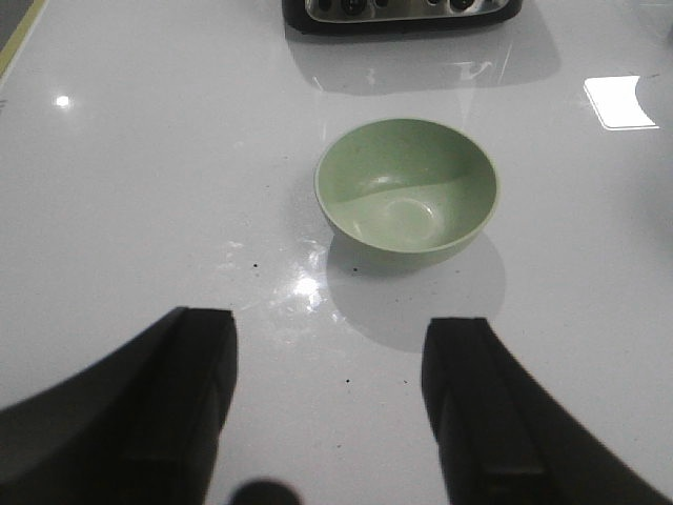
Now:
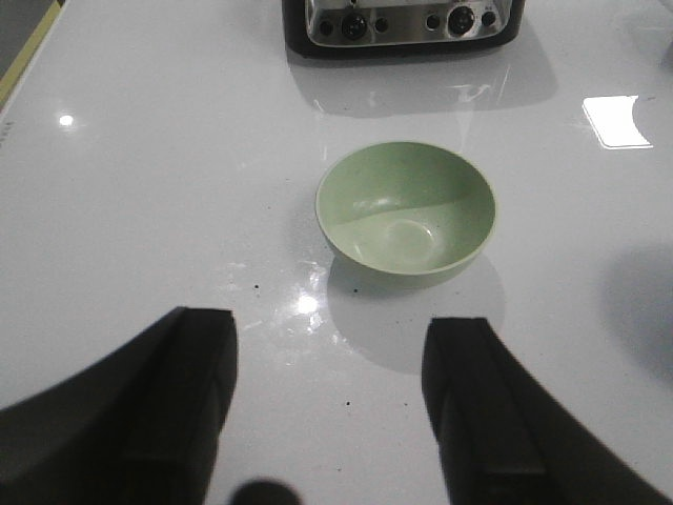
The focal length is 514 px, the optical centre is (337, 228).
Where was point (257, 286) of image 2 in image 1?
[256, 265]
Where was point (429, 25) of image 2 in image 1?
[430, 0]
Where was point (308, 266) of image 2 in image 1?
[308, 245]
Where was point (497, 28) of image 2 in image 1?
[500, 4]
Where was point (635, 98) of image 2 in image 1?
[638, 78]
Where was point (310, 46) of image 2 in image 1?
[309, 22]
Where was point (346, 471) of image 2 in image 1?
[346, 448]
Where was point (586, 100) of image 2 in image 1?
[587, 81]
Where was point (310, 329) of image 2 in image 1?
[310, 308]
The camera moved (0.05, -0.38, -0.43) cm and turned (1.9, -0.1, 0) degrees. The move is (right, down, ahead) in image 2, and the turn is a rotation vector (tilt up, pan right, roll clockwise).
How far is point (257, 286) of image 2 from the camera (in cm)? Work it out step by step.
Same point in image 1: (256, 265)
Lens distortion: small
With the camera's turn undone = (256, 265) rotated by (-1.9, 0.1, 0) degrees = (257, 282)
Shift in y = 282 - 286 = -4 px, too small to triangulate
Depth ≈ 41.0 cm
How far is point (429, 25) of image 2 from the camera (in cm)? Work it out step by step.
Same point in image 1: (430, 0)
Lens distortion: small
With the camera's turn undone = (430, 0) rotated by (-1.9, 0.1, 0) degrees = (430, 20)
Shift in y = 20 - 25 = -5 px, too small to triangulate
Depth ≈ 56.1 cm
